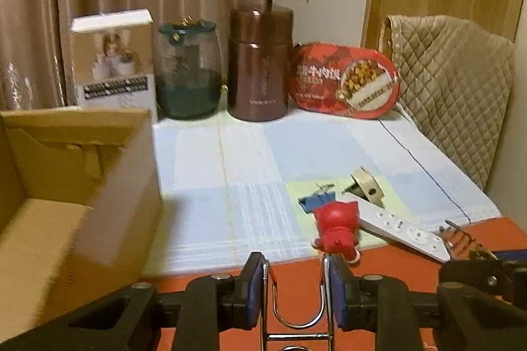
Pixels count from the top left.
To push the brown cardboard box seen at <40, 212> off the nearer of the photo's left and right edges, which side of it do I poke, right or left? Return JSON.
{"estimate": "right"}
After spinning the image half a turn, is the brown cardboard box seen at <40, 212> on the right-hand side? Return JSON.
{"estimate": "yes"}
